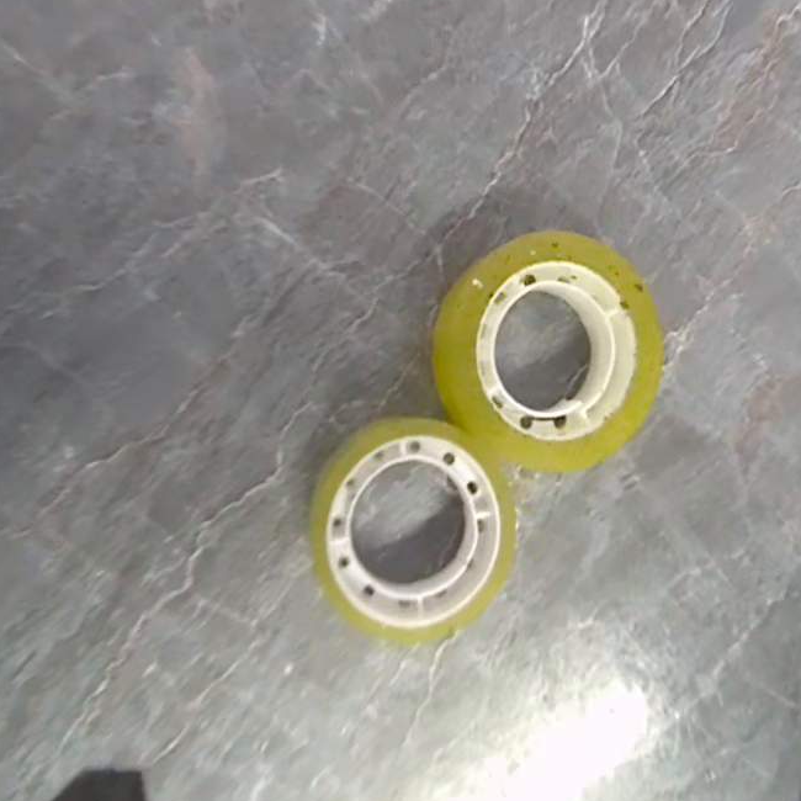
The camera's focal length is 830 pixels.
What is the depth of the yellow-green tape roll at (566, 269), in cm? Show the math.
Physical span ≈ 4.9 cm
Opposite edges: (434, 351), (663, 351)
Apparent span = 663 - 434 = 229 px
Depth = focal length × physical span / apparent span = 830 × 4.9 / 229 = 17.8 cm
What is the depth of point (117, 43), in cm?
17.5
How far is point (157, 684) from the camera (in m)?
0.172
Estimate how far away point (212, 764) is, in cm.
17.4
